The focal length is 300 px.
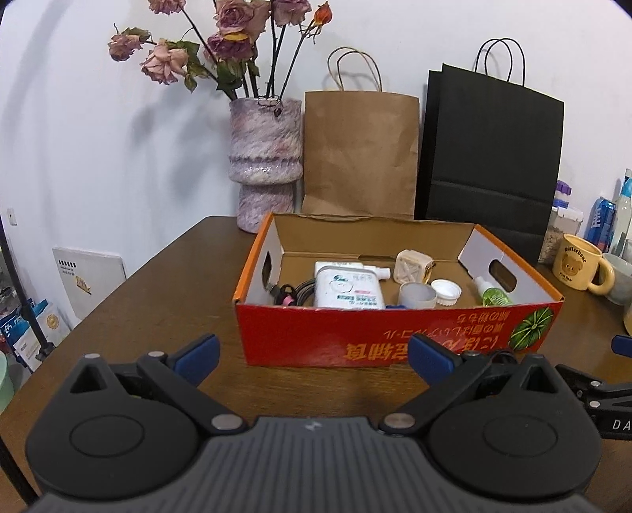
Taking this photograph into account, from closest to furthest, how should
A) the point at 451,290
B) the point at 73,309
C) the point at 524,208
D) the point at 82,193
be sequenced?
the point at 451,290 → the point at 524,208 → the point at 82,193 → the point at 73,309

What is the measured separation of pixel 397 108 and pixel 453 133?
10.6cm

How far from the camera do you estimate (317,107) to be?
1.556 ft

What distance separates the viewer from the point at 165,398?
69mm

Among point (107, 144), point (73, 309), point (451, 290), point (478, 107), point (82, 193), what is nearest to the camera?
point (451, 290)

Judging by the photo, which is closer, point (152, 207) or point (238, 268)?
point (238, 268)

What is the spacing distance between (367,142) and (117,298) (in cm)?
45.6

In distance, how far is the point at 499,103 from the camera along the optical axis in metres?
0.360

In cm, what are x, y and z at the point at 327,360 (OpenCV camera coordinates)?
(1.1, 8.3, 24.3)

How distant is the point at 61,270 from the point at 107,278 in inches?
11.91

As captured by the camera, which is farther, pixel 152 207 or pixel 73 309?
pixel 73 309

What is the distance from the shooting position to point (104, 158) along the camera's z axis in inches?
24.13

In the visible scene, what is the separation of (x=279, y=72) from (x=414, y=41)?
0.272 meters

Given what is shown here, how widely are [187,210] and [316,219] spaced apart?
388 mm

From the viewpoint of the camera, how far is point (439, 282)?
0.359 m

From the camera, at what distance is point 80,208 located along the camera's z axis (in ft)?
2.286

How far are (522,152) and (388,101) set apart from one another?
25.0 centimetres

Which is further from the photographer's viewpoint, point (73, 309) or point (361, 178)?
point (73, 309)

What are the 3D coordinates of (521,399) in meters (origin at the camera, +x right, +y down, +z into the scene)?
(0.055, 0.036, 0.058)

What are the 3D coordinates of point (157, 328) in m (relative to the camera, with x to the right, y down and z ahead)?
(-0.170, 0.070, 0.283)

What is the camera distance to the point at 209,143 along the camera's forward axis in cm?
57.1

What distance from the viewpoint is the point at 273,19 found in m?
0.305

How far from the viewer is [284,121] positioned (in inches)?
17.04
